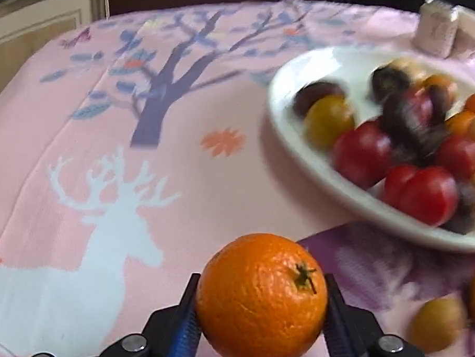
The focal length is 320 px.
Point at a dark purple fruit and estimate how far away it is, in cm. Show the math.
Position in the image: (311, 93)
Edges: (292, 107), (339, 83)
Span in pixels = sqrt((339 - 292)**2 + (107 - 83)**2) = 53 px
Real span ~ 4.0 cm
Distance = focal length * real span / span in pixels = 320 * 4.0 / 53 = 24.2 cm
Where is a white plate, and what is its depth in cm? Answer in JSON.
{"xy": [345, 65], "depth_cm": 30.1}
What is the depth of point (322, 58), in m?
0.288
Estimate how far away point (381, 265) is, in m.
0.177
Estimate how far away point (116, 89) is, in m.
0.300
